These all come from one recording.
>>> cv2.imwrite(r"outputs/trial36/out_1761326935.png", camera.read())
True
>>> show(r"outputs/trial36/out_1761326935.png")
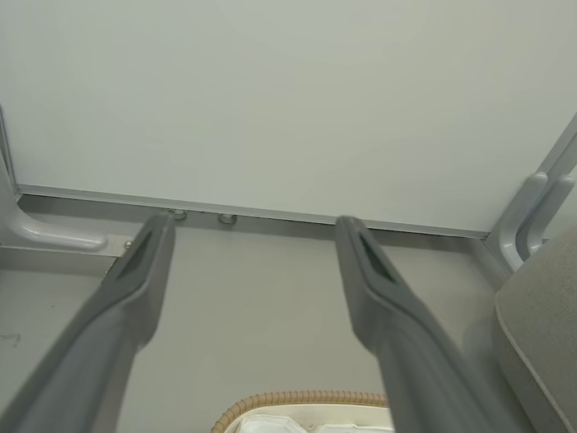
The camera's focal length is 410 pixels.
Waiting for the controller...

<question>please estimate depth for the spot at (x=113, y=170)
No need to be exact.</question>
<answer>661 mm</answer>
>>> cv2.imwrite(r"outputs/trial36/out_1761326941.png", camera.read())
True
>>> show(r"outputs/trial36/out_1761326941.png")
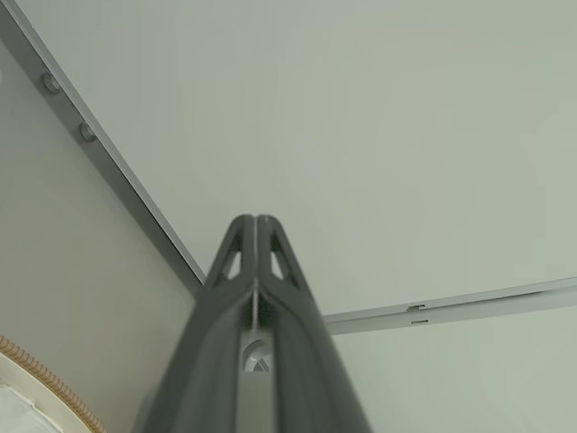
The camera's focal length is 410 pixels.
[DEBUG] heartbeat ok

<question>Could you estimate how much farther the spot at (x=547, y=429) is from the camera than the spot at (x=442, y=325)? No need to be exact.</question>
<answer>260 mm</answer>
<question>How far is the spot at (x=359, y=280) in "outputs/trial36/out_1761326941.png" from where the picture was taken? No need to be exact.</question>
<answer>850 mm</answer>
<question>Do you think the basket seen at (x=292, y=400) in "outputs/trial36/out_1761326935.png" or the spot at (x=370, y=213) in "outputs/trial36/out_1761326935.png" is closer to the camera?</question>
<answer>The basket seen at (x=292, y=400) in "outputs/trial36/out_1761326935.png"</answer>
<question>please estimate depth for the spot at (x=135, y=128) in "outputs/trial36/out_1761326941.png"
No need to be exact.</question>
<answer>641 mm</answer>
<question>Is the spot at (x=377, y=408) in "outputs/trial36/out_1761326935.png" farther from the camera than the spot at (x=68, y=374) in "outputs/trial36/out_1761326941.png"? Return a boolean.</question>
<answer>False</answer>
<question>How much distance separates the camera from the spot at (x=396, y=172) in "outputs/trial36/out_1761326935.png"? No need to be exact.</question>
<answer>765 mm</answer>
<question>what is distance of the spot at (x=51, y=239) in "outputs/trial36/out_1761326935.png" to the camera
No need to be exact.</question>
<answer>563 mm</answer>
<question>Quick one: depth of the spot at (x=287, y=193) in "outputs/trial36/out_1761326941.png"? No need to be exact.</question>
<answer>713 mm</answer>
